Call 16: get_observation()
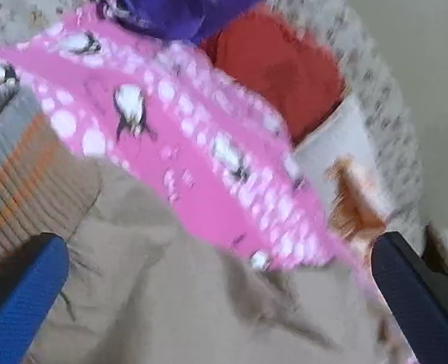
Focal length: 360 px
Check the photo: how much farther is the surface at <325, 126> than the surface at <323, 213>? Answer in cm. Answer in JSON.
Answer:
{"result_cm": 45.5}
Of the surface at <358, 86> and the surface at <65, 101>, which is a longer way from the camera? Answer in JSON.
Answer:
{"result": "surface at <358, 86>"}
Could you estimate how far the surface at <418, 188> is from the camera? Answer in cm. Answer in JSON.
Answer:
{"result_cm": 109.4}
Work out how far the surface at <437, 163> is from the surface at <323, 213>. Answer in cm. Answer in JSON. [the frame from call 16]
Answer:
{"result_cm": 113.3}
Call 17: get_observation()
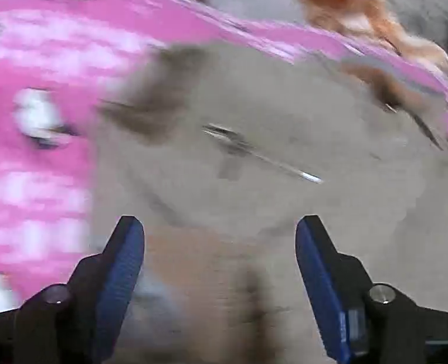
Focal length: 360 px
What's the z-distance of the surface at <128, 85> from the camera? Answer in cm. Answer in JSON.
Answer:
{"result_cm": 19.4}
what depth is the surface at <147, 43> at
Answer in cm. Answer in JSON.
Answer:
{"result_cm": 27.0}
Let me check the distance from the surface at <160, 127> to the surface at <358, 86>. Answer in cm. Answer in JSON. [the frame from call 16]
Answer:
{"result_cm": 81.0}
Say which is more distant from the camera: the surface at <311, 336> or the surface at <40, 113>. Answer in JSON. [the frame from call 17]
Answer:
{"result": "surface at <40, 113>"}
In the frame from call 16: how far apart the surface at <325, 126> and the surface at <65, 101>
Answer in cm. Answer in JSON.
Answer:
{"result_cm": 74.7}
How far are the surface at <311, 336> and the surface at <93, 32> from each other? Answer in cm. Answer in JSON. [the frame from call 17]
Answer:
{"result_cm": 26.5}
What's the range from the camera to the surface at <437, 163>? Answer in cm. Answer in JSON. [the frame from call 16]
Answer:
{"result_cm": 126.3}
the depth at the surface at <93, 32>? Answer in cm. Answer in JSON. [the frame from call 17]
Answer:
{"result_cm": 25.7}
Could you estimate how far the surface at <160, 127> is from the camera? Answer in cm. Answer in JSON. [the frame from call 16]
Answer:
{"result_cm": 26.6}
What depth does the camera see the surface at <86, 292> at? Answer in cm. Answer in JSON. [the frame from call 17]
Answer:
{"result_cm": 8.0}
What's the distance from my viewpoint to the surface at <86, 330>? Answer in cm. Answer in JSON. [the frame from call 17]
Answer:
{"result_cm": 7.1}
